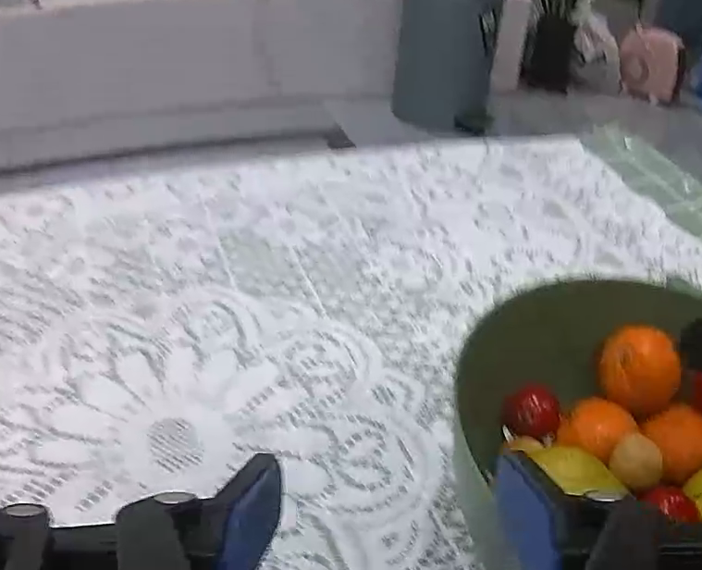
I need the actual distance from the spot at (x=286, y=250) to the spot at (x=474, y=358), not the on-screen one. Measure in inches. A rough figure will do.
9
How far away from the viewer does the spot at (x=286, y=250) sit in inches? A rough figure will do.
19
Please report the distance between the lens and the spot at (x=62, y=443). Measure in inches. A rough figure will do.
13
